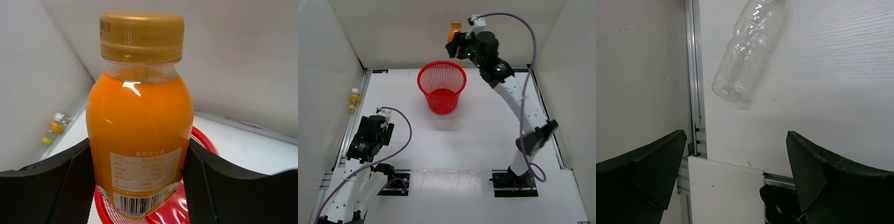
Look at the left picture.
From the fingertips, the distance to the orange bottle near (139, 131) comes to 6.2 cm.
